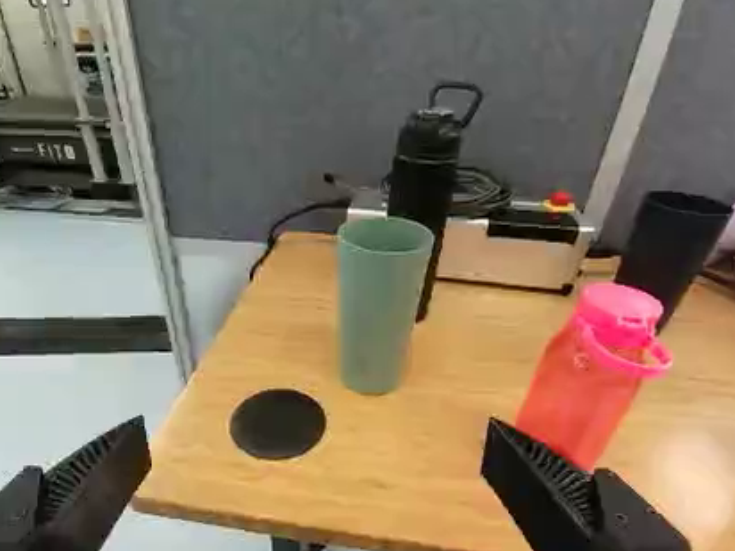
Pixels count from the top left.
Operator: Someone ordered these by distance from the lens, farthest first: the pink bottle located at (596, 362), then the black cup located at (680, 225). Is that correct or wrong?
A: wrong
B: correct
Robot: A
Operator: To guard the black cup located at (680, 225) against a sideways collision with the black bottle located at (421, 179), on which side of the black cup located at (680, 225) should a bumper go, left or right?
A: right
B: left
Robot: B
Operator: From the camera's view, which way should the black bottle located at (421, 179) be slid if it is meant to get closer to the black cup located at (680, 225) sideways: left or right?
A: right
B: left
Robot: A
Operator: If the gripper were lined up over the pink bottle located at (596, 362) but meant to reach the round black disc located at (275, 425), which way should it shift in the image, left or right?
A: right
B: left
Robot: B
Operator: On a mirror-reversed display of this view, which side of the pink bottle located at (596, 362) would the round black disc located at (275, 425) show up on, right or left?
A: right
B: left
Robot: A
